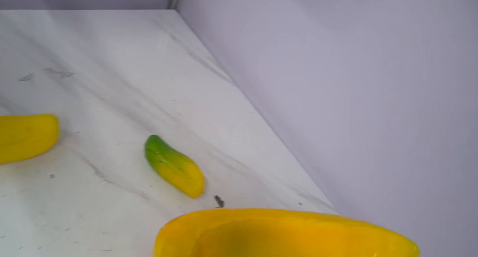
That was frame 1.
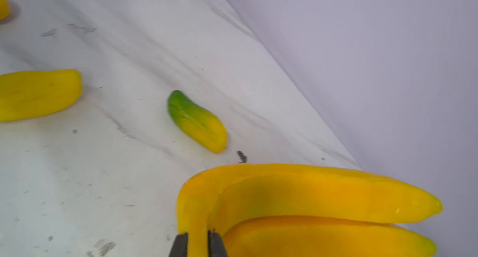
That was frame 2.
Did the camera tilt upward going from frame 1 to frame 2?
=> No.
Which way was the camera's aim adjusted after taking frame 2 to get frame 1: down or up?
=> Up.
